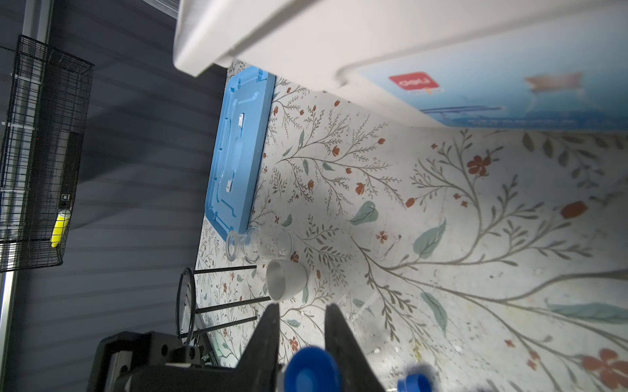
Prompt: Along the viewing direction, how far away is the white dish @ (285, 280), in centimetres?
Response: 24.0

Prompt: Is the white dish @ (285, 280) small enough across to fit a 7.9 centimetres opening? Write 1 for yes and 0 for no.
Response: 1

